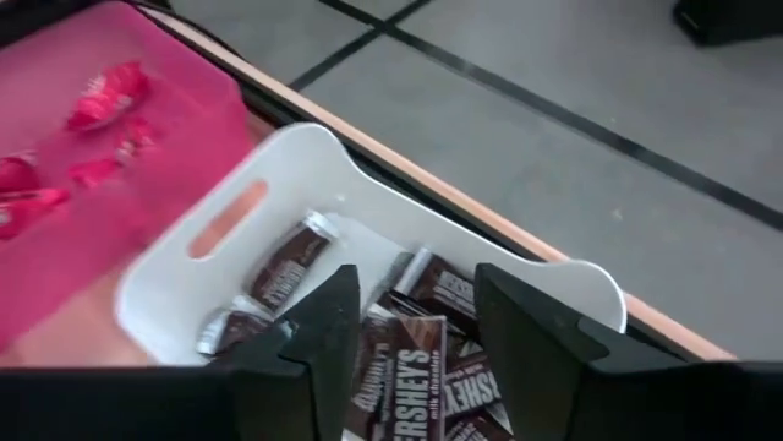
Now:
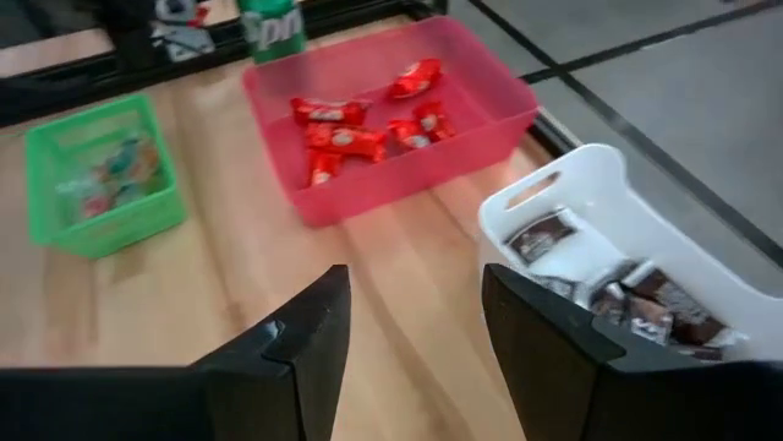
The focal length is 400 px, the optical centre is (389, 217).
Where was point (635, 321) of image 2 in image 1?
[402, 355]
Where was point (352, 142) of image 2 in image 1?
[12, 219]
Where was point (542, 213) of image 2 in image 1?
[288, 229]
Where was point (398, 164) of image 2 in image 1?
[34, 244]
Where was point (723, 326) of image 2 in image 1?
hidden
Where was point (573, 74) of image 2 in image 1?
[400, 26]
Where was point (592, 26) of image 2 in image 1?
out of view
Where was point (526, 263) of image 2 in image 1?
[271, 310]
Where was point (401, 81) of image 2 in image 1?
[82, 105]
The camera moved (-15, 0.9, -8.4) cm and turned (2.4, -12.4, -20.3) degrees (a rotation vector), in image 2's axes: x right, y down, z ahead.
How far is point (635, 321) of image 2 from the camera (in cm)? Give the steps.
In image 1: (402, 355)
Lens distortion: small
Corrected for the turn = (402, 355) rotated by (-2.4, 12.4, 20.3) degrees = (435, 388)
Disparity in x = 435 - 635 = -200 px
Pixels from centre = 435 - 389 = 46 px
Depth = (focal length * move right - pixels from centre * move ahead) / disparity = (400 * (-15) - 46 * (-8.4)) / (-200) = (-6000 - (-386.4)) / (-200) = -5613.6 / (-200) = 28.1 cm
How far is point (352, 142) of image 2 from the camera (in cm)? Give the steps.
In image 1: (12, 219)
Lens distortion: small
Corrected for the turn = (12, 219) rotated by (-2.4, 12.4, 20.3) degrees = (165, 137)
Disparity in x = 165 - 352 = -187 px
Pixels from centre = 165 - 389 = -224 px
Depth = (focal length * move right - pixels from centre * move ahead) / disparity = (400 * (-15) - (-224) * (-8.4)) / (-187) = (-6000 - 1881.6) / (-187) = -7881.6 / (-187) = 42.1 cm
